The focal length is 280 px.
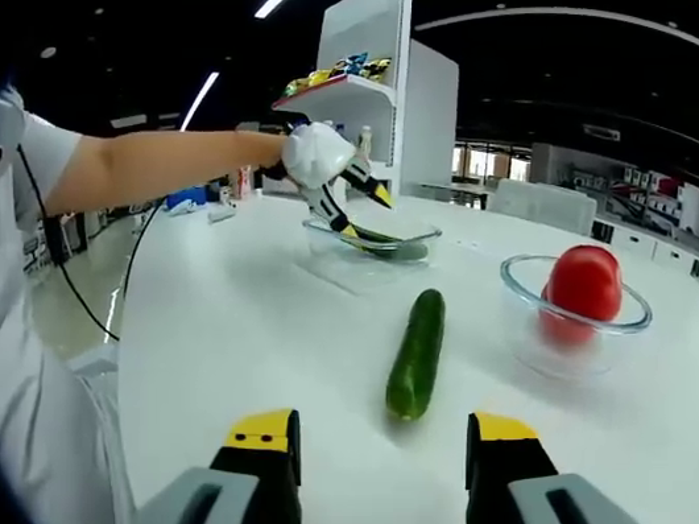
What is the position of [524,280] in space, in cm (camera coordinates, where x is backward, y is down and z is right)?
(-25.2, 1.8, 18.3)

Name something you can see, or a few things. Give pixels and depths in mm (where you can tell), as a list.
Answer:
- round glass bowl [565,359]
- white desk [240,346]: 233 mm

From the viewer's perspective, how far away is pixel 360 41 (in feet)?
3.858

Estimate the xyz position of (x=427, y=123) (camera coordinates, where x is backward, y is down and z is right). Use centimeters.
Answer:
(-285.4, -162.5, 85.5)

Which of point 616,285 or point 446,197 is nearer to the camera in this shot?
point 616,285

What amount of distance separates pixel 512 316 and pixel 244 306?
1.003 ft

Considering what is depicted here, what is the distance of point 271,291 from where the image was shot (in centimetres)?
34.2

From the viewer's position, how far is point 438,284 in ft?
1.169

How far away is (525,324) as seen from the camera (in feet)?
0.828

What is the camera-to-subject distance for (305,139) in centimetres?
28.1

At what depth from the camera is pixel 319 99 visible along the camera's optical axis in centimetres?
123.1

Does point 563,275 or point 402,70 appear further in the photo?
point 402,70

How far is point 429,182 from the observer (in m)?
3.114

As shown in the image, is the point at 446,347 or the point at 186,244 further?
the point at 186,244

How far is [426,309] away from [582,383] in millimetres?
160

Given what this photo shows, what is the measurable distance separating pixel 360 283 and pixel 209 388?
0.757ft

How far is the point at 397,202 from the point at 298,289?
0.825 metres

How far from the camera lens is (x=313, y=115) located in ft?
4.963
